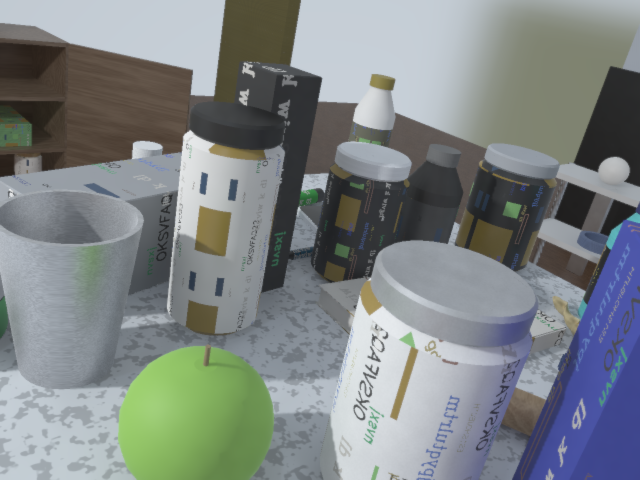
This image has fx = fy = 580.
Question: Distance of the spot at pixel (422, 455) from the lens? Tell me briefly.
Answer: Somewhere near 25.5 centimetres.

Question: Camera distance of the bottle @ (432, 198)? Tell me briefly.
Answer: It's 53.1 centimetres away.

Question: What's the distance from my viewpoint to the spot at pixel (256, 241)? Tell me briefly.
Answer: I'd say 38.0 centimetres.

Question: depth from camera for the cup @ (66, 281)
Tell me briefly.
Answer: The depth is 29.2 centimetres.

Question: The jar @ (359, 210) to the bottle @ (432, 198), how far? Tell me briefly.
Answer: It comes to 9.4 centimetres.

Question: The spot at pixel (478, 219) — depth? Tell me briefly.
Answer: Looks like 59.1 centimetres.

